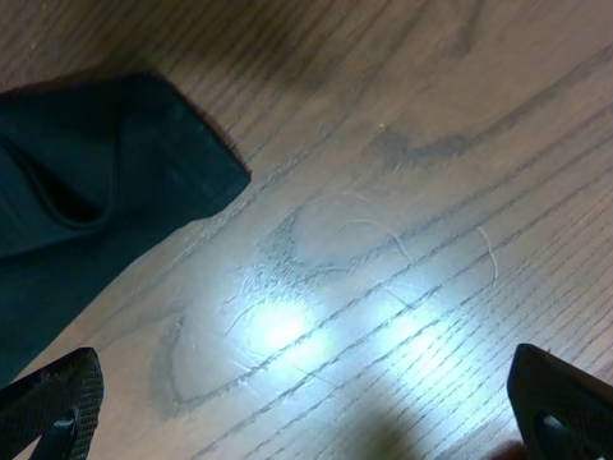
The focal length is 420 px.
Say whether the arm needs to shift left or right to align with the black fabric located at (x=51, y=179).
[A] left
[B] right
A
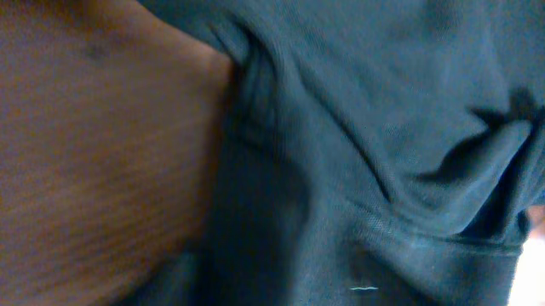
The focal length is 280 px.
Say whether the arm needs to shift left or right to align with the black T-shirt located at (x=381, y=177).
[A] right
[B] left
A
